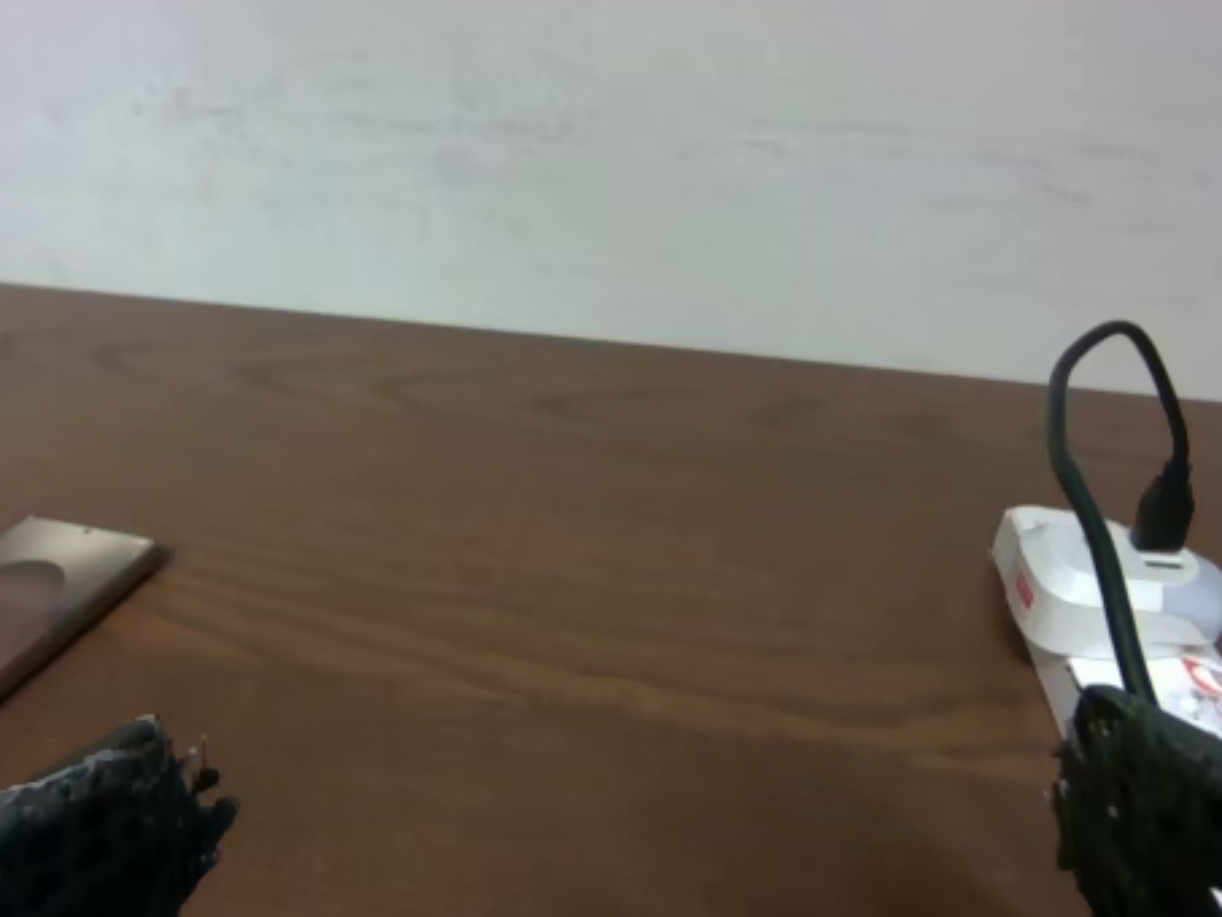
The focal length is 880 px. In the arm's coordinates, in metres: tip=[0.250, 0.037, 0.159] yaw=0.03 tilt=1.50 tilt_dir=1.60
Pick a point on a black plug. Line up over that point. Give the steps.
Black plug: pixel (1166, 503)
Where the gripper would land: below the picture
Gap right in the picture ≈ 0.216 m
Gap up in the picture ≈ 0.216 m
Picture right, in the arm's axes = (cos(yaw), sin(yaw)) = (cos(0.03), sin(0.03)) = (1.000, 0.030)
Picture up, in the arm's axes = (-sin(yaw), cos(yaw)) = (-0.030, 1.000)
Move = gap right × picture right + gap up × picture up = 0.216 × (1.000, 0.030) + 0.216 × (-0.030, 1.000) = (0.210, 0.222) m
Goal = tip + move = (0.250, 0.037) + (0.210, 0.222) = (0.460, 0.259) m
Distance to move = √(0.210² + 0.222²) = 0.306 m
Lined up to begin with (within 0.02 m)? 0.306 ≥ 0.02, so no
